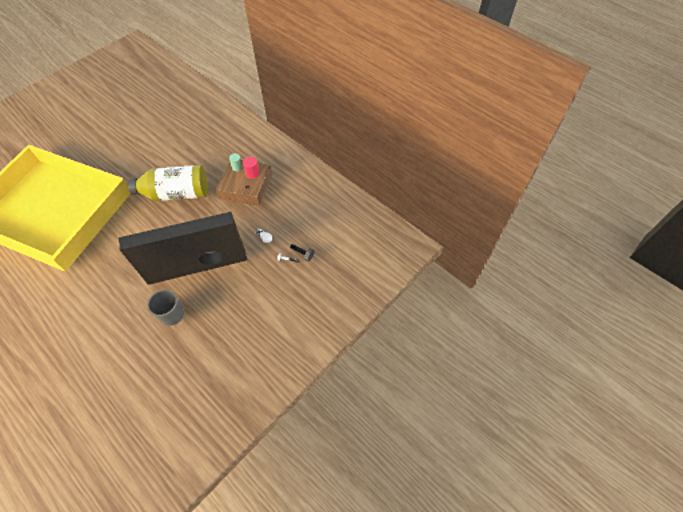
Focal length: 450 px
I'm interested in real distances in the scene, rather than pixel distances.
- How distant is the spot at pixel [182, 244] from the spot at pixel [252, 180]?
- 8.6 inches
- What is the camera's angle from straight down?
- 31°
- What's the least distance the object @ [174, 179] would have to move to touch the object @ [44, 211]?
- 0.5 inches
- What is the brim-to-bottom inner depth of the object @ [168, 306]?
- 1.7 inches
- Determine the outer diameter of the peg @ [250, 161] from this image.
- 1.1 inches
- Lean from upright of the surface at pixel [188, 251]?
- 0°
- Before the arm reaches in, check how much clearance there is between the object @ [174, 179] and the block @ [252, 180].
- 0.9 inches
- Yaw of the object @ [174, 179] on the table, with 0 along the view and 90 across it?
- 85°
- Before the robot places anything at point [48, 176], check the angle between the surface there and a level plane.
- 0°
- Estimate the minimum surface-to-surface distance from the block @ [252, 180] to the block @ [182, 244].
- 4.0 inches
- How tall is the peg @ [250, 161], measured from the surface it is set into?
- 1.3 inches
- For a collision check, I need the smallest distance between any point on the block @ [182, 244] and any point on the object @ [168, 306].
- 1.8 inches
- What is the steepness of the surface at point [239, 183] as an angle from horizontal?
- 1°
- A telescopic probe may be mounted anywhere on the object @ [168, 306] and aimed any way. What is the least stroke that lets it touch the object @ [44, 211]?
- 8.0 inches
